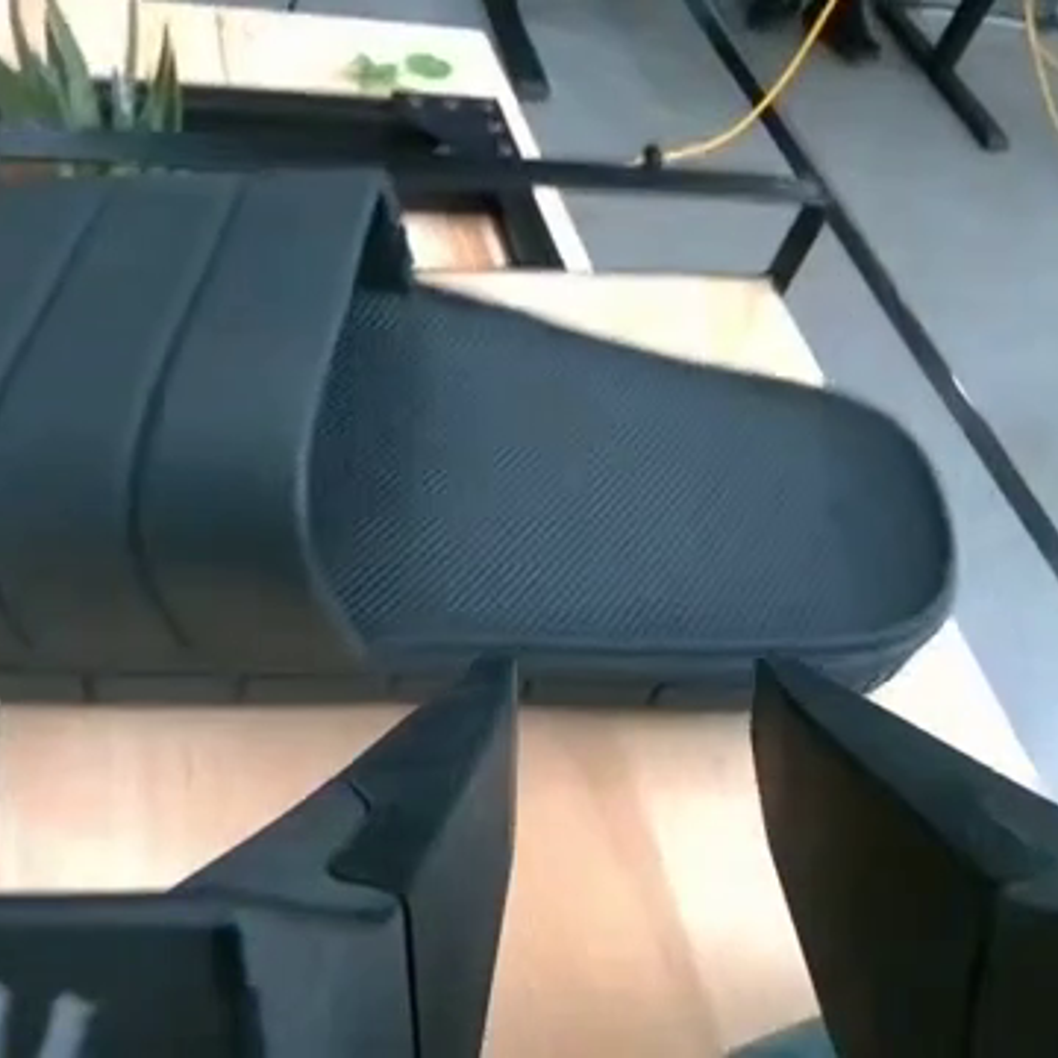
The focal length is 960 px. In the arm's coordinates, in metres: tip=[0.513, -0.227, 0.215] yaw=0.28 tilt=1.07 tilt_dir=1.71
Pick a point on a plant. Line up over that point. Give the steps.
Plant: at (48, 89)
Where the gripper would land: (406, 1055)
Gap right in the image ≈ -0.160 m
Gap up in the image ≈ 0.248 m
Image right, in the arm's axes = (cos(yaw), sin(yaw)) = (cos(0.28), sin(0.28)) = (0.961, 0.276)
Image up, in the arm's axes = (-sin(yaw), cos(yaw)) = (-0.276, 0.961)
Move = gap right × image right + gap up × image up = -0.160 × (0.961, 0.276) + 0.248 × (-0.276, 0.961) = (-0.222, 0.194) m
Target = tip + move = (0.513, -0.227) + (-0.222, 0.194) = (0.291, -0.033) m
Distance to move = √((-0.222)² + 0.194²) = 0.295 m
Lined up before moving (within 0.02 m)? 0.295 ≥ 0.02, so no
